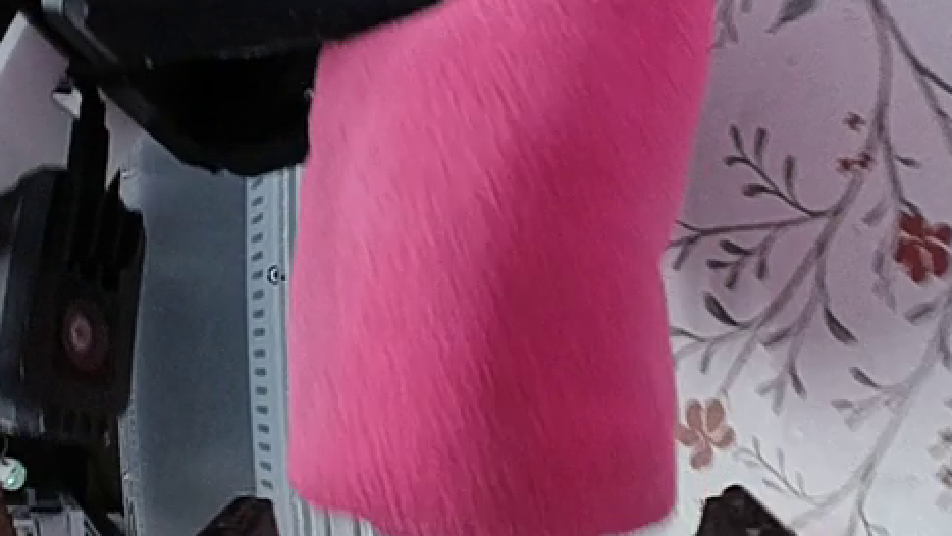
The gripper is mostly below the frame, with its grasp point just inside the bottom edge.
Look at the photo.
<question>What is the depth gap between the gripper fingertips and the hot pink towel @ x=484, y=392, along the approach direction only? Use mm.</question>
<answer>Along the tool axis, the hot pink towel @ x=484, y=392 sits beyond the tool tip by 7 millimetres.</answer>
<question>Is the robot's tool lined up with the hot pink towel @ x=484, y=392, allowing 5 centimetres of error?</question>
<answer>yes</answer>
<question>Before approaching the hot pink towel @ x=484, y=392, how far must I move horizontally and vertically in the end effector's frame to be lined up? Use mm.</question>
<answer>The sideways and vertical offset from the gripper's axis to the hot pink towel @ x=484, y=392 is 1 millimetre to the left and 23 millimetres up.</answer>
